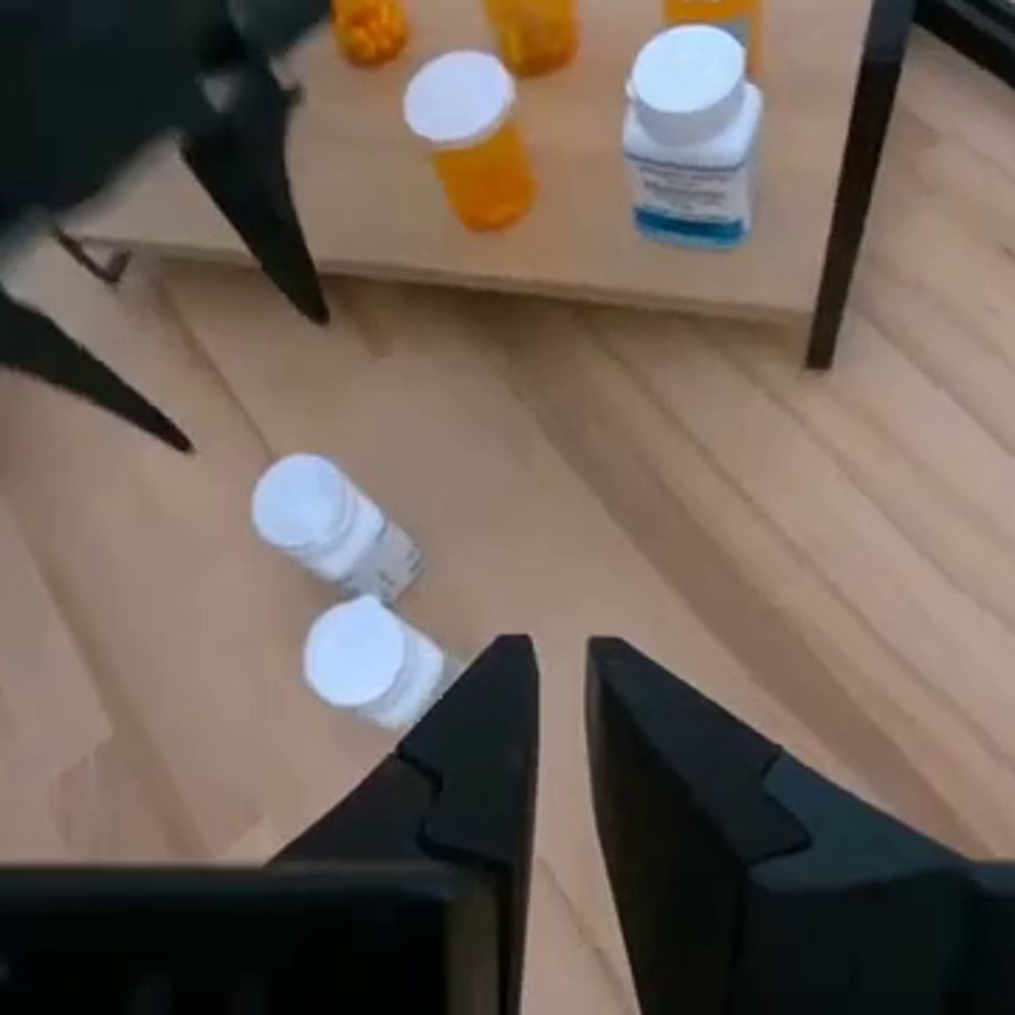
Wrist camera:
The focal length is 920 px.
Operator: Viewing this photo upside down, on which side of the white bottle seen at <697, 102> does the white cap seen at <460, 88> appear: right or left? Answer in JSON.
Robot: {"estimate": "right"}
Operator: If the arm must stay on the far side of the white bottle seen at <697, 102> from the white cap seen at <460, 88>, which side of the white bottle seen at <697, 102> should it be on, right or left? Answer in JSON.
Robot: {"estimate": "right"}
